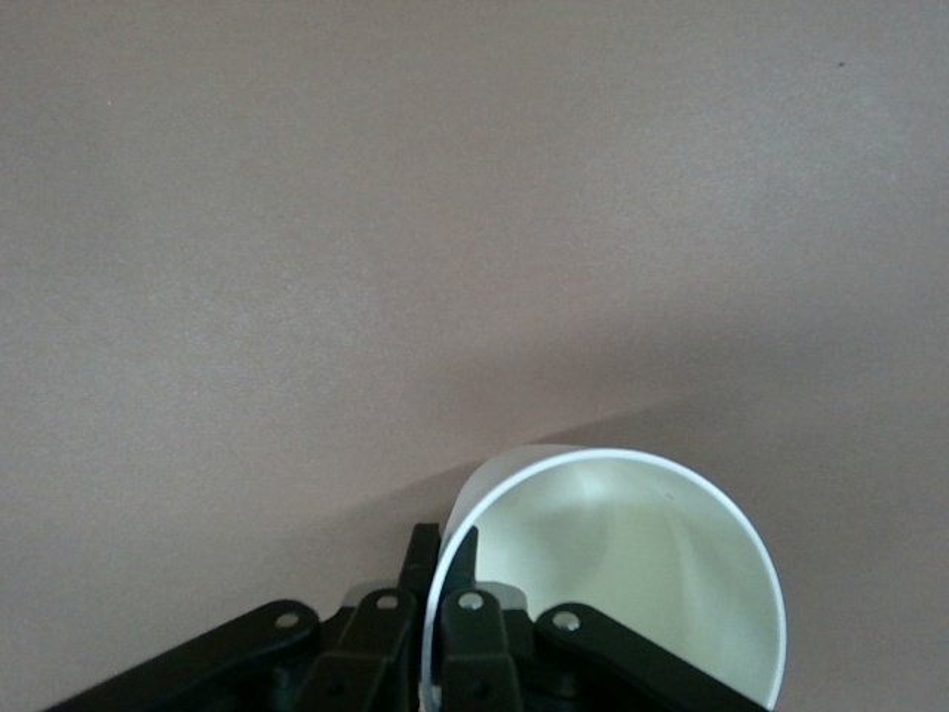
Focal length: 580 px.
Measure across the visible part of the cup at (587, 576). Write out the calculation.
Real size ≈ 8.0 cm
Opposite edges: (434, 578), (776, 575)
Apparent size = sqrt((776 - 434)^2 + (578 - 575)^2) = 342 px
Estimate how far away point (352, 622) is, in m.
0.115
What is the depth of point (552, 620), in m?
0.113
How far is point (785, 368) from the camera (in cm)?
22.7
